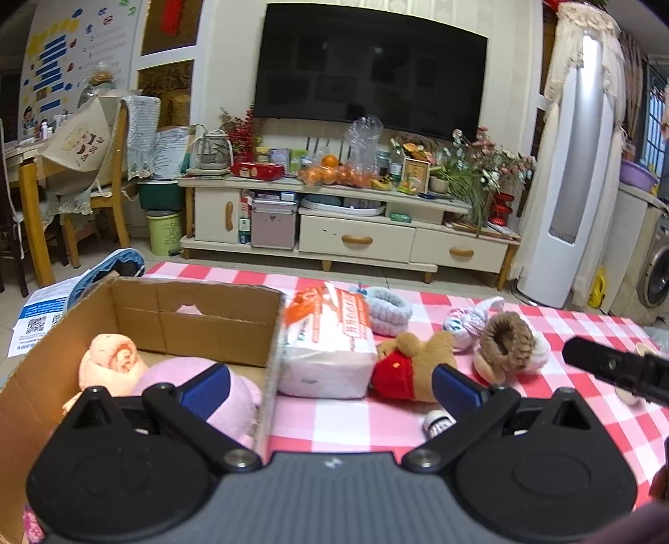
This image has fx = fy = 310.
estimated 3D distance, the point at (542,189) to the point at (420,368) ... 1418 mm.
estimated 3D distance, the point at (304,204) to the point at (165,477) ... 1368 mm.
estimated 3D distance, the point at (452,452) to the point at (257,374) ... 279 mm.
the point at (257,374) camera depth ... 314 mm.
depth separation the point at (452,452) to the point at (547,154) ... 1061 mm.
the point at (542,189) distance to camera ... 1193 mm.
